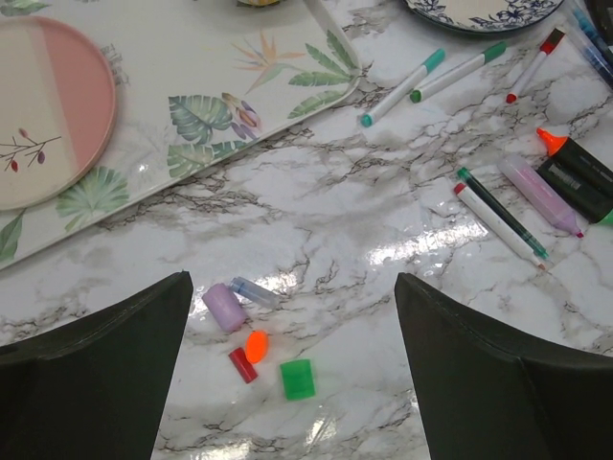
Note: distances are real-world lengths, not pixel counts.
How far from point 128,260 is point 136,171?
0.088m

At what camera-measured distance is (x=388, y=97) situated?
38.5 cm

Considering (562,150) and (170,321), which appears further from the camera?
(562,150)

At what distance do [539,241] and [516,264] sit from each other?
34mm

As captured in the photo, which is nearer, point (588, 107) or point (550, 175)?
point (550, 175)

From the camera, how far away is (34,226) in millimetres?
355

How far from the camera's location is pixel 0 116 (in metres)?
0.373

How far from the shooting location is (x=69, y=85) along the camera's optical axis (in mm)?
379

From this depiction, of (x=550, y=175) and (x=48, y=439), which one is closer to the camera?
(x=48, y=439)

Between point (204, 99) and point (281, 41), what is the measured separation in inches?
4.17

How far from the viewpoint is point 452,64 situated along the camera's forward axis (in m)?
0.406

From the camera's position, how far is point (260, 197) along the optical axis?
36.9 cm

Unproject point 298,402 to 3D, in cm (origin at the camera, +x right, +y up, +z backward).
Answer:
(-0.9, -14.6, -32.6)

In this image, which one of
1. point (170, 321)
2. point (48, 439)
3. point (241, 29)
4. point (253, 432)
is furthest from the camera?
point (241, 29)

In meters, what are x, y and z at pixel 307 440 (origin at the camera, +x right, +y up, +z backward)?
(-0.001, -0.176, -0.319)

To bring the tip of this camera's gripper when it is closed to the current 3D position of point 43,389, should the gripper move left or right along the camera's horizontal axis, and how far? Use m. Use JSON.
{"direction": "left", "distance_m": 0.042}

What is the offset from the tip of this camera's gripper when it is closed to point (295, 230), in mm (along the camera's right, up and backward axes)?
(-7, 23, -213)

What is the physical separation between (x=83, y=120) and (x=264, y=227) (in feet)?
0.694

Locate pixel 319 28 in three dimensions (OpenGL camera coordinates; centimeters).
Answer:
(1.1, 22.7, -41.1)

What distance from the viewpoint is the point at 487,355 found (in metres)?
0.075

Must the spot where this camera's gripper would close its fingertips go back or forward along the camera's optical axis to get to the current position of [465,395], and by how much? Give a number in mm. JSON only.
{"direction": "back", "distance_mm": 63}

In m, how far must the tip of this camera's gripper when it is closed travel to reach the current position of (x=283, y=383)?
0.208

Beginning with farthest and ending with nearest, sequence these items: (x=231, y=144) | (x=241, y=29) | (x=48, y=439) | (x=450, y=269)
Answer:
(x=241, y=29), (x=231, y=144), (x=450, y=269), (x=48, y=439)

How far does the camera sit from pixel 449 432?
0.313 ft

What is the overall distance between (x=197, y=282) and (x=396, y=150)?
0.234 metres

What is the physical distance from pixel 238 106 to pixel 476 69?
25.9 centimetres

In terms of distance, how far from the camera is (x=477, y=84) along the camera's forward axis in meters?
0.401
